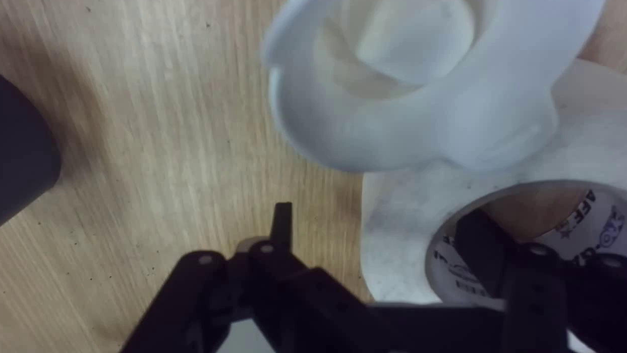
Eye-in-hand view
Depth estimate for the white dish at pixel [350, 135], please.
about 11.2 cm
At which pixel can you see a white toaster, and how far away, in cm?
not visible
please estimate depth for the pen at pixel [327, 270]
not visible
